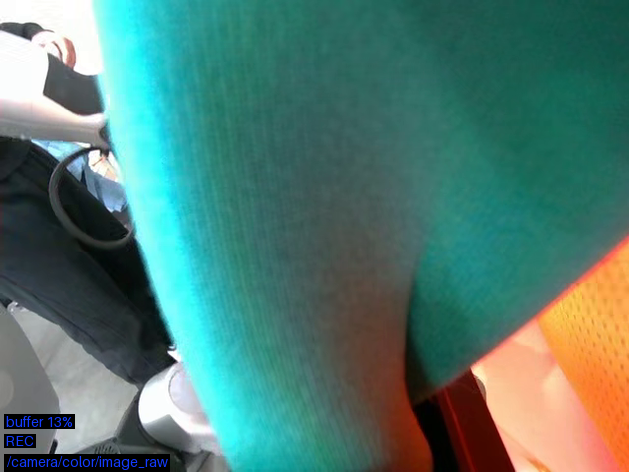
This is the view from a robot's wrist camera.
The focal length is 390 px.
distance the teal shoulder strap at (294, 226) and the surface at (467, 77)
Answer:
0.03 meters
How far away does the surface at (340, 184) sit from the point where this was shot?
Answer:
0.05 meters
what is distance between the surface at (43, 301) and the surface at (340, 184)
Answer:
0.74 meters
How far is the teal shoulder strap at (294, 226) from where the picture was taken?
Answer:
0.05 meters
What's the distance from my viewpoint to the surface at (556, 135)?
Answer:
0.05 meters
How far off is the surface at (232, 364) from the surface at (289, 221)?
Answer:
0.02 meters
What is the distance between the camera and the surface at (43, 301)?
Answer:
0.63 meters
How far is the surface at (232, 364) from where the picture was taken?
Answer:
0.05 meters
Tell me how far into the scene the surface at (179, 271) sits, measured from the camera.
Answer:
0.05 meters
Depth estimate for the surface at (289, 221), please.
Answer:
0.05 meters
